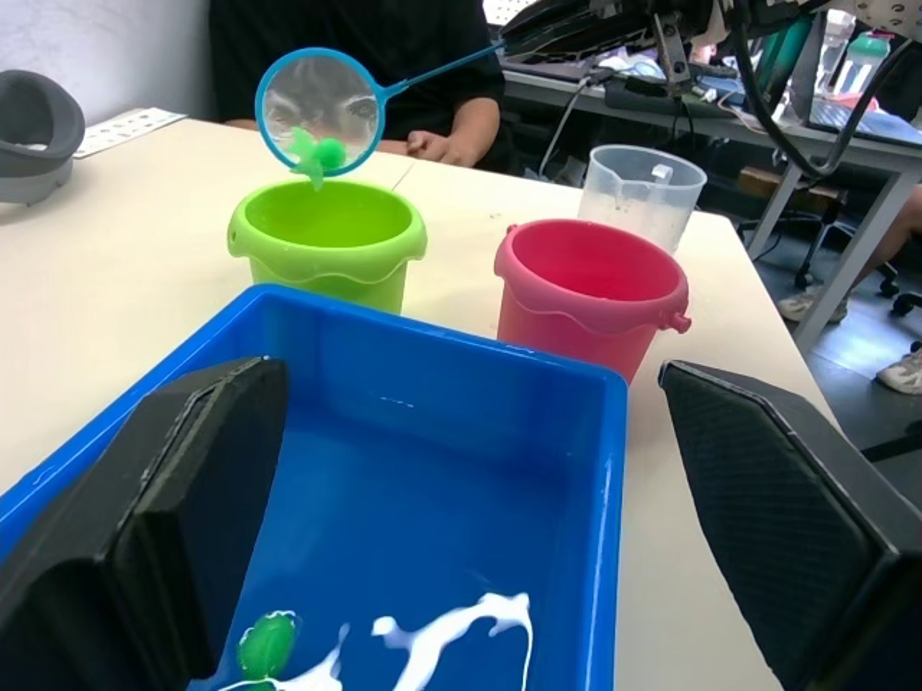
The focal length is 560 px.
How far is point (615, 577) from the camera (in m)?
0.17
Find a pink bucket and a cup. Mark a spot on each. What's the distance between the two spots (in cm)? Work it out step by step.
Pink bucket: pixel (623, 284), depth ~ 36.3 cm
Cup: pixel (638, 190), depth ~ 39.9 cm
Difference in the image plane ~ 7.4 cm
Depth difference = 39.9 - 36.3 = 3.6 cm
Distance = sqrt(difference in the image plane**2 + depth difference**2) = sqrt(7.4**2 + 3.6**2) = 8.2 cm
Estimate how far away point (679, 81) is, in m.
0.31
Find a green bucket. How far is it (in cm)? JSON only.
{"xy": [324, 233], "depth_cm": 37.2}
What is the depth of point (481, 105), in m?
0.96
